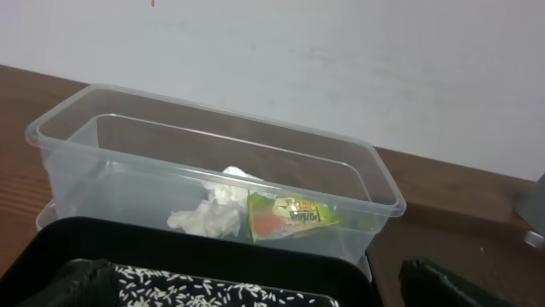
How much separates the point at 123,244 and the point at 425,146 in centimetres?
58.0

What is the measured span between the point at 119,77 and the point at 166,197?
42.3 centimetres

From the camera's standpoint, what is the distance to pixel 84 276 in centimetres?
7.7

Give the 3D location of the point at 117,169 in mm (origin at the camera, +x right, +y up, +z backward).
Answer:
(-122, -13, -246)

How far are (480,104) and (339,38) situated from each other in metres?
0.294

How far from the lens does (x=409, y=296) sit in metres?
0.092

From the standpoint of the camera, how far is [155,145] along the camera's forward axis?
37.6cm

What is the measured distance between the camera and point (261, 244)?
0.930ft

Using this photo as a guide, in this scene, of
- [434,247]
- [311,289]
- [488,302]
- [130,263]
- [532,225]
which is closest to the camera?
[488,302]

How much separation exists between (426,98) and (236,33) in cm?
36.3

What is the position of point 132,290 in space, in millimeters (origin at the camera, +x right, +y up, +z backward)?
(-116, -113, -256)

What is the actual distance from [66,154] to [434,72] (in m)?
0.579

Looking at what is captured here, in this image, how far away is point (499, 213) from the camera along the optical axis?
525 mm

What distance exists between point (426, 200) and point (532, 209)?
0.172 metres

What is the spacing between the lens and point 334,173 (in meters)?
0.397

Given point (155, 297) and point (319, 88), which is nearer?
point (155, 297)

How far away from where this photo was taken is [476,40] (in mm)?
558

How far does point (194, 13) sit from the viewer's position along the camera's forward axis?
1.762 feet

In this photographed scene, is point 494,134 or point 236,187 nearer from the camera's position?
point 236,187

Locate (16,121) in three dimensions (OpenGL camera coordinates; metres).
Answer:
(-0.362, 0.045, -0.434)

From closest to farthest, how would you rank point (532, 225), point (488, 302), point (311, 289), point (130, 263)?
point (488, 302), point (130, 263), point (311, 289), point (532, 225)

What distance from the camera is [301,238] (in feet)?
0.925
